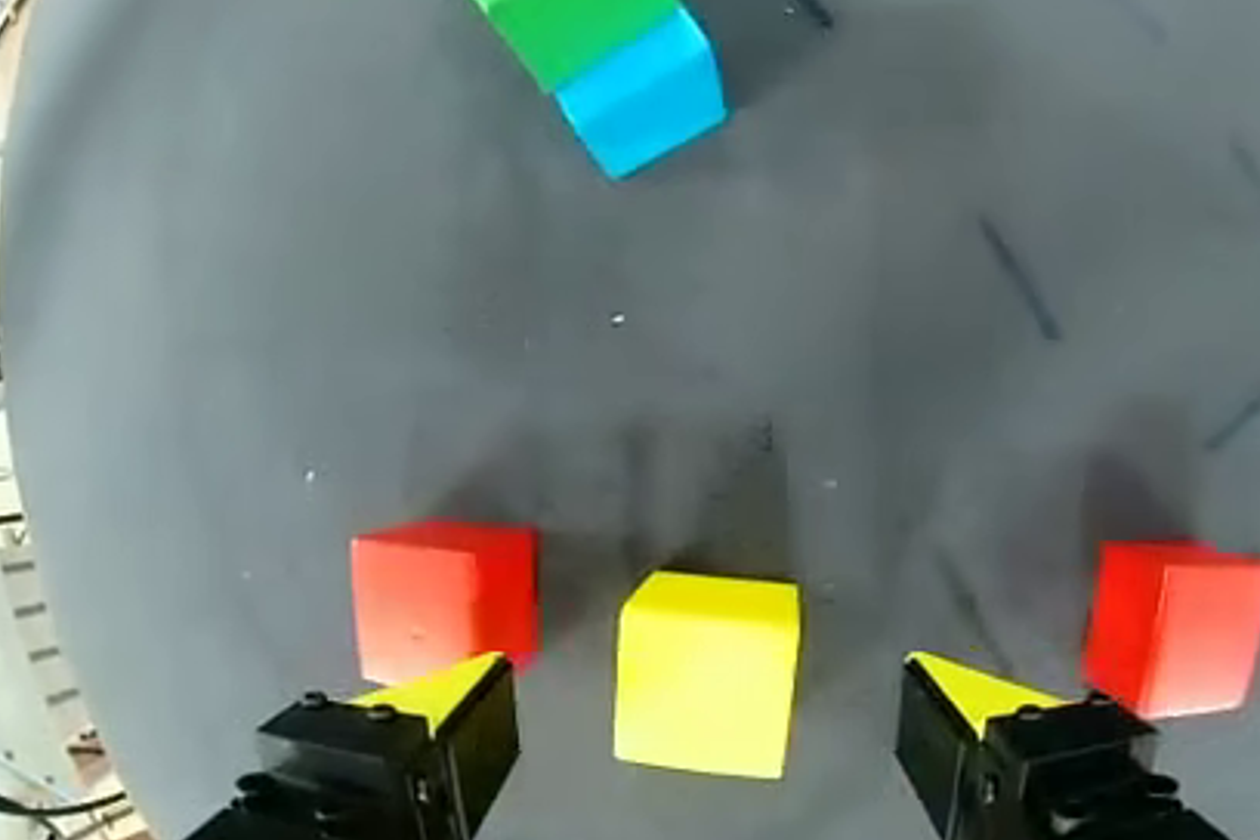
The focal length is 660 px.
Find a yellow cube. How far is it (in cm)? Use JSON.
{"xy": [705, 674], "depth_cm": 10.3}
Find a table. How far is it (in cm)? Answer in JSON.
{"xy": [1079, 174], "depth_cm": 12.6}
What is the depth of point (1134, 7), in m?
0.12
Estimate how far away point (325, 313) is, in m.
0.14
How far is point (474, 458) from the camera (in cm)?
14.0
